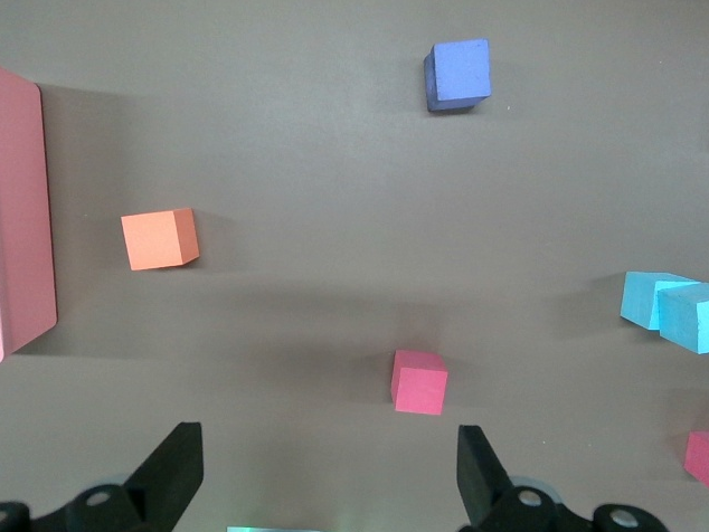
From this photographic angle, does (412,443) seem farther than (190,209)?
Yes

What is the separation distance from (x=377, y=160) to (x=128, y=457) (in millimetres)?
532

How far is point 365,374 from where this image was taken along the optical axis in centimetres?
58.7

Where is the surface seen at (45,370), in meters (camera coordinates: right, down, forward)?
(-0.414, 0.140, 0.577)

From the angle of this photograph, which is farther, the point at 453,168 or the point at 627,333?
the point at 627,333

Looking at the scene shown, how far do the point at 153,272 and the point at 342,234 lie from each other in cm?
24.7

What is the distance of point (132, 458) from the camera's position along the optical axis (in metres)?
0.60

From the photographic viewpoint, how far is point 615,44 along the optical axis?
517mm

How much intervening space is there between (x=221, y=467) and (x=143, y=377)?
0.553 feet

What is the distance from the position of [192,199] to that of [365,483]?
45.7 centimetres

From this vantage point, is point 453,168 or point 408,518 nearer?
point 453,168

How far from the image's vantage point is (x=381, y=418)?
23.58 inches

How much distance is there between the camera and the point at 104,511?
99 millimetres

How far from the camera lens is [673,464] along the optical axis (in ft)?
2.04

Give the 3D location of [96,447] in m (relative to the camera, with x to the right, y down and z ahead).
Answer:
(-0.358, 0.253, 0.598)

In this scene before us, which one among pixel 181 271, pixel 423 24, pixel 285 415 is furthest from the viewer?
pixel 285 415

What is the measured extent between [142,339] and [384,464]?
374 mm

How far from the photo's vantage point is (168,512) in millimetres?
124

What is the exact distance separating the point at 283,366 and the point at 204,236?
199 millimetres

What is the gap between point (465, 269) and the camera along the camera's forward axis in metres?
0.56

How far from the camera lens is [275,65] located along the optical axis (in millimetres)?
515

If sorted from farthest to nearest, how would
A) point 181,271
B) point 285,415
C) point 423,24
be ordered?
point 285,415 > point 181,271 > point 423,24

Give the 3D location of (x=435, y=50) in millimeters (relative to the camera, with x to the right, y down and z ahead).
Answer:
(86, -229, 459)
